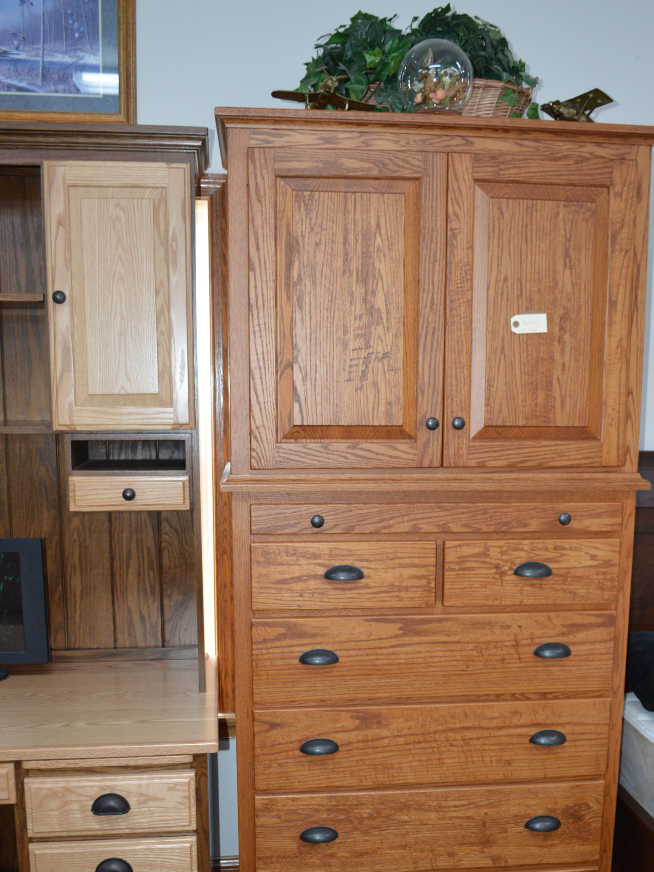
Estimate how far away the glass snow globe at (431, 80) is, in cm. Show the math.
Endpoints: (397, 75), (473, 75)
True span ≈ 16.5 cm
Span in pixels = 473 − 397 = 76 px
Focal length ≈ 800 px
Distance from the camera = focal length × true span ÷ span in pixels = 800 × 16.5 ÷ 76 = 173.7 cm
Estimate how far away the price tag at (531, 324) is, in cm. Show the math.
Endpoints: (510, 324), (547, 322)
True span ≈ 8.3 cm
Span in pixels = √((547 − 510)² + (324 − 322)²) = 37 px
Distance from the camera = focal length × true span ÷ span in pixels = 800 × 8.3 ÷ 37 = 179.5 cm
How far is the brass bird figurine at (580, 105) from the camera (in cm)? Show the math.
Endpoints: (552, 117), (613, 99)
True span ≈ 14.7 cm
Span in pixels = √((613 − 552)² + (117 − 99)²) = 64 px
Distance from the camera = focal length × true span ÷ span in pixels = 800 × 14.7 ÷ 64 = 183.8 cm
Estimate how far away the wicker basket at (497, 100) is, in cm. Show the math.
Endpoints: (469, 97), (529, 103)
True span ≈ 13.7 cm
Span in pixels = √((529 − 469)² + (103 − 97)²) = 60 px
Distance from the camera = focal length × true span ÷ span in pixels = 800 × 13.7 ÷ 60 = 182.7 cm
